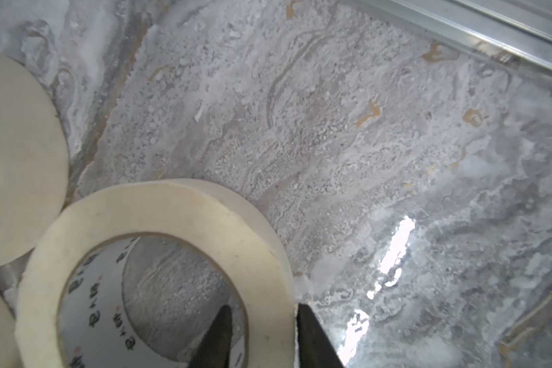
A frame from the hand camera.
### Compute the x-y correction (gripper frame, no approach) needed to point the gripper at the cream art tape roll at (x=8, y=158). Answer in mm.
Left by 116 millimeters; up by 53 millimeters.

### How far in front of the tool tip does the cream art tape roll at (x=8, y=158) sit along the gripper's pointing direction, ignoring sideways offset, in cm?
About 3.4 centimeters.

